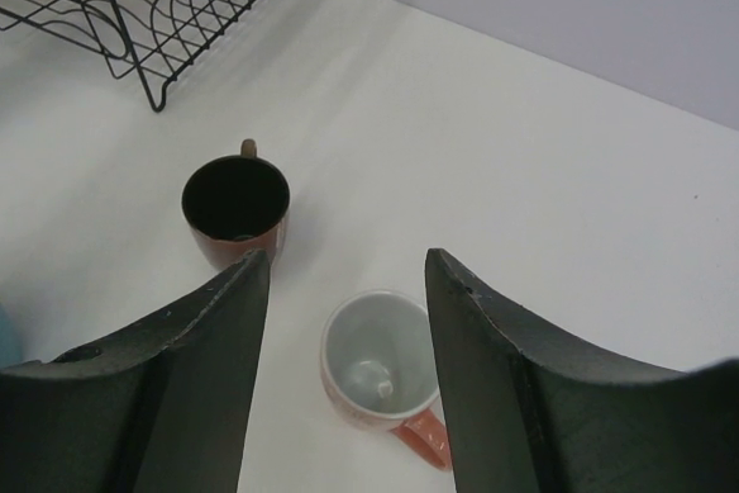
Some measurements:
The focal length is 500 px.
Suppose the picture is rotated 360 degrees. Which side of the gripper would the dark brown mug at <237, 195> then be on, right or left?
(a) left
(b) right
a
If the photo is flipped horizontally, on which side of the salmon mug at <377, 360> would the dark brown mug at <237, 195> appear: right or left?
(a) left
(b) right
b
